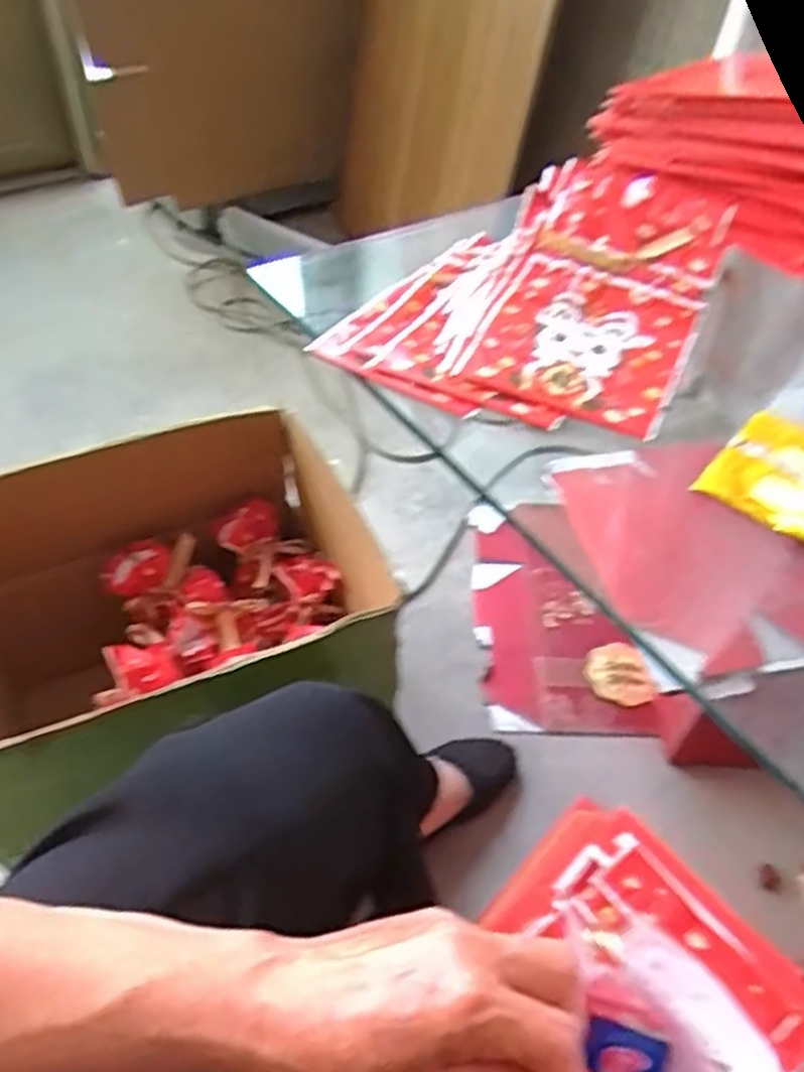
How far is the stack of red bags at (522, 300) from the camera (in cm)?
61.2
